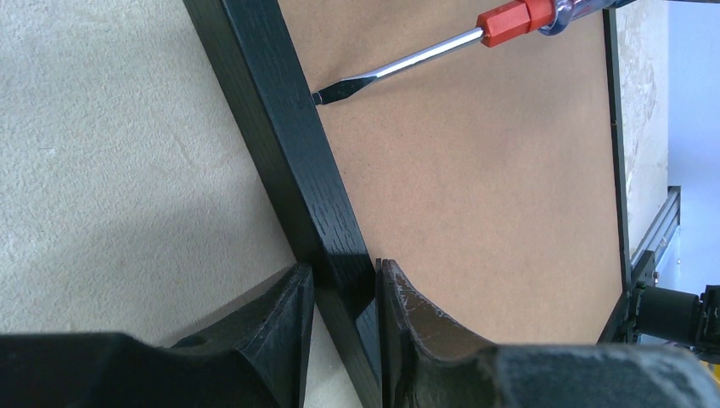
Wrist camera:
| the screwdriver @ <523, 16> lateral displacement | 6.2 cm to the right |
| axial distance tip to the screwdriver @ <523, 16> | 5.1 cm |
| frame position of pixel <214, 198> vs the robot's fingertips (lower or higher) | higher |
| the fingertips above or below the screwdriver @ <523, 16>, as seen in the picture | below |
